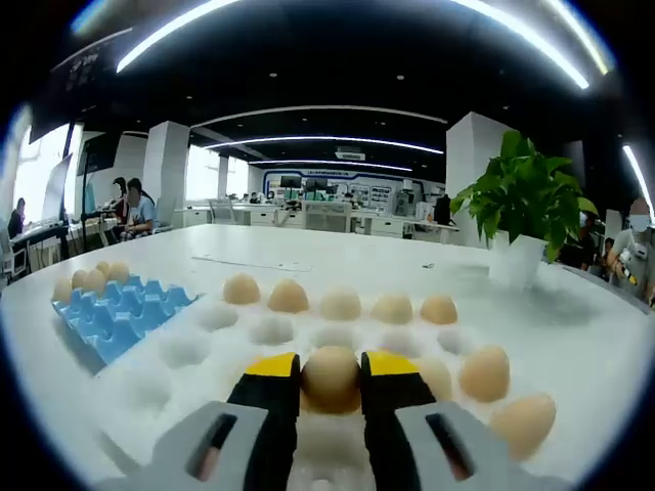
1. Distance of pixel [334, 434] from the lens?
about 7.5 centimetres
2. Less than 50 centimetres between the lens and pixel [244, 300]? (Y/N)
Y
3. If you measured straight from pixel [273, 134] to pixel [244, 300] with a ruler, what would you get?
about 538.5 centimetres
